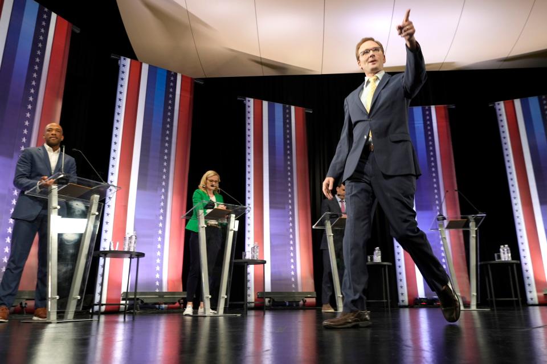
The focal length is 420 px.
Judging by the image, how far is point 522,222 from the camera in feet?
18.4

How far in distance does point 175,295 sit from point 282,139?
2680 mm

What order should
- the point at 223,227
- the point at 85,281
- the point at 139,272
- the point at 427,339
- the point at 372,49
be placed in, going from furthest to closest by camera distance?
the point at 139,272 → the point at 223,227 → the point at 85,281 → the point at 372,49 → the point at 427,339

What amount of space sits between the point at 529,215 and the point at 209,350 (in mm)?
5769

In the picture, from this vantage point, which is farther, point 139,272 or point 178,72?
point 178,72

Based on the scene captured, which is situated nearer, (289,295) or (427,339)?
(427,339)

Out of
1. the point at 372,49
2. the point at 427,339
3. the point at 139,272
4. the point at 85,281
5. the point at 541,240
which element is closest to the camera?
the point at 427,339

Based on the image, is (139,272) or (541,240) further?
(541,240)

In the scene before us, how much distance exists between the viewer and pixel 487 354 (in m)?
0.93

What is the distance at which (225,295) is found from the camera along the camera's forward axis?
3105 mm

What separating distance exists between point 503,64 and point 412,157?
4.95m

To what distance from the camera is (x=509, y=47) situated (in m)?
5.60

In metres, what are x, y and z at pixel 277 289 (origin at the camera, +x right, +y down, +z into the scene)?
(0.05, 1.35, 5.33)

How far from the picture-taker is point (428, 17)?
518cm

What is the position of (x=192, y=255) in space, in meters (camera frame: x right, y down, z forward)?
(-0.71, 0.65, 3.71)

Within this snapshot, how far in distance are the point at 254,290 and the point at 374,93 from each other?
369 centimetres

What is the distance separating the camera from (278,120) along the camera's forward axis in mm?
6090

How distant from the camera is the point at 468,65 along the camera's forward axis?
5.95 meters

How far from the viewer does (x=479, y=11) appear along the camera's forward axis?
5.12 metres

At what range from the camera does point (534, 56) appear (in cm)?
578

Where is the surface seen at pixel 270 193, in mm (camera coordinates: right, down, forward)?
(-42, 162, 5707)

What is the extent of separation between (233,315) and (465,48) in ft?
15.4

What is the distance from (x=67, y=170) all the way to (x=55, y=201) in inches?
26.3
